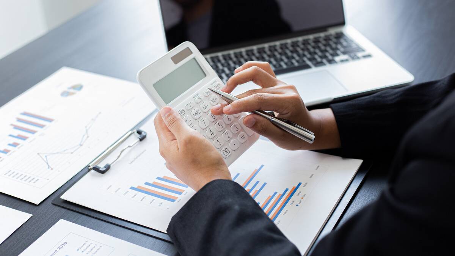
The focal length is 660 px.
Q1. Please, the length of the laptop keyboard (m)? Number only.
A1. 0.244

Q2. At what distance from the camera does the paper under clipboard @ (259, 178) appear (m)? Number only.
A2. 0.773

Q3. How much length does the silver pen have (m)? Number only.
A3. 0.134

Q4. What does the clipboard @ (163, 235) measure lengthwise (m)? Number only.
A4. 0.332

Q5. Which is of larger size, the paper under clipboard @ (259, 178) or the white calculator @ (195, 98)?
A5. paper under clipboard

